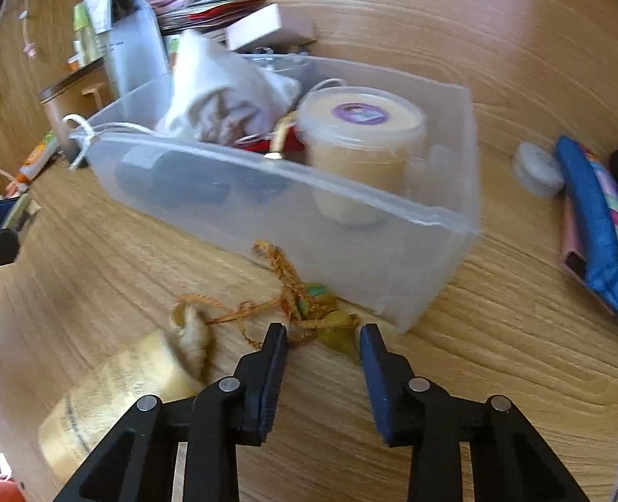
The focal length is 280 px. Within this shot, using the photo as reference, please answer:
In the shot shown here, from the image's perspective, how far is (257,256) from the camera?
5.73 inches

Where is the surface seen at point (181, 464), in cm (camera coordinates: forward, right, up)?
(8.7, -5.9, -9.4)

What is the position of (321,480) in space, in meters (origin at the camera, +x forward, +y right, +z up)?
(0.086, 0.004, -0.095)

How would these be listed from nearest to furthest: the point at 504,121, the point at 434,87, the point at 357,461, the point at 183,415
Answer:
the point at 183,415
the point at 357,461
the point at 434,87
the point at 504,121

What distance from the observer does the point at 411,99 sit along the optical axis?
0.177m

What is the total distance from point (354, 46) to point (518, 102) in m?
0.190

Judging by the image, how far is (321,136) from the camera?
11.9 cm

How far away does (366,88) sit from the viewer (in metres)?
0.144

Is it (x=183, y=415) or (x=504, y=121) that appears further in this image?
(x=504, y=121)

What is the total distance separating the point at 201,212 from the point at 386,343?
11.4 centimetres

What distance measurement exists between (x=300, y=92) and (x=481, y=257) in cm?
19.3

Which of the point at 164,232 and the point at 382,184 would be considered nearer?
the point at 382,184

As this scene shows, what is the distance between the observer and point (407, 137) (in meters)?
0.114

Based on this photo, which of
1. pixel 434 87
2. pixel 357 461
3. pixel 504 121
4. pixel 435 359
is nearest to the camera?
pixel 357 461

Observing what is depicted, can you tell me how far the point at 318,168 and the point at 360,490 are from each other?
15.0 centimetres

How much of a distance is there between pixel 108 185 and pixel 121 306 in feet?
0.364

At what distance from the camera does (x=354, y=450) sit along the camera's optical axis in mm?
94

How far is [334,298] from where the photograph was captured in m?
0.136

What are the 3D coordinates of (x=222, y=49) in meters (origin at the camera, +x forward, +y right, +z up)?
(0.143, -0.059, 0.136)

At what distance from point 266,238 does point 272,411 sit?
7.4 centimetres

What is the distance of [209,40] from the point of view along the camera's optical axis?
142mm

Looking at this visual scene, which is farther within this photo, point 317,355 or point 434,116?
point 434,116

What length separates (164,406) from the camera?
0.066m
